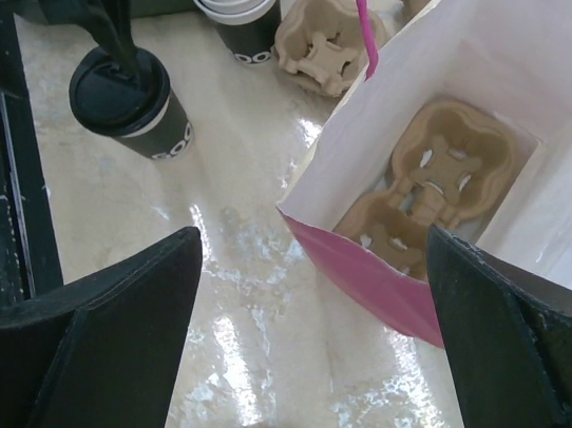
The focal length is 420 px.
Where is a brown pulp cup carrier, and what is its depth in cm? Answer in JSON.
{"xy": [454, 162], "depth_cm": 43.8}
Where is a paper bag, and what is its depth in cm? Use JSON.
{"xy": [534, 37], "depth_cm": 28.3}
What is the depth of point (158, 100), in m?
0.36
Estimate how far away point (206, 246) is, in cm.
43.1
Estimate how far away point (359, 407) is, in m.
0.38
